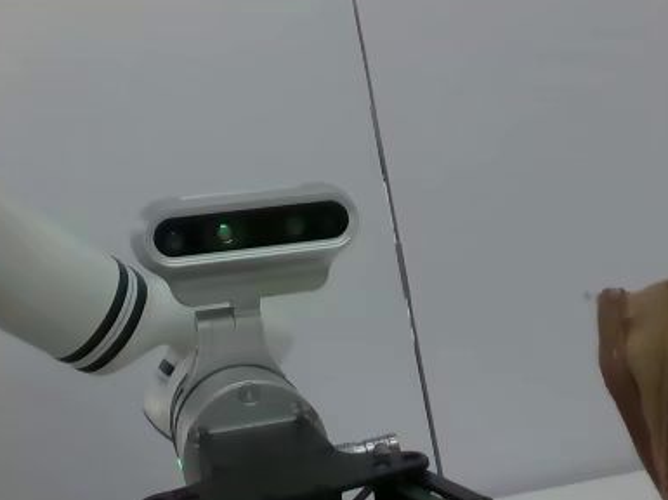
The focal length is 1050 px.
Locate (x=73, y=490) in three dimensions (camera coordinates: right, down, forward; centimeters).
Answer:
(-20.6, 19.0, 83.5)

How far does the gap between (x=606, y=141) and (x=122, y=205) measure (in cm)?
38.2

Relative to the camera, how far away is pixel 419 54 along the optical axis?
81.9 cm

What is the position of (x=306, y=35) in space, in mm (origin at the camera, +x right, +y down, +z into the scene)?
(-21, -166, 811)

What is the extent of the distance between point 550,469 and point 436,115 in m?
0.296

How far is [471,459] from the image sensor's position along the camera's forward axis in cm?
83.9

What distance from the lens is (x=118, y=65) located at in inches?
31.62

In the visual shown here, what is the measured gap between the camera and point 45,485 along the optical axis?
83.3 cm

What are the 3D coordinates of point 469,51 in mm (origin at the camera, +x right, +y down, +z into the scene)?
(106, -155, 821)

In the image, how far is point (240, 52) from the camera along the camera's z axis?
31.84 inches

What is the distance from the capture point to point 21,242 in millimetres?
492

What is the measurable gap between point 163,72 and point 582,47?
1.071 ft

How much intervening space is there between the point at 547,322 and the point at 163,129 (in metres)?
0.337

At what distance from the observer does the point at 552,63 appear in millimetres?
826

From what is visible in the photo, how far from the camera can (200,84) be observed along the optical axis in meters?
0.808

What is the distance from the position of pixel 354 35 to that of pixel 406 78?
0.173 feet

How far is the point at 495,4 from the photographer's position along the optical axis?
0.820m

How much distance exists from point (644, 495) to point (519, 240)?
8.32 inches
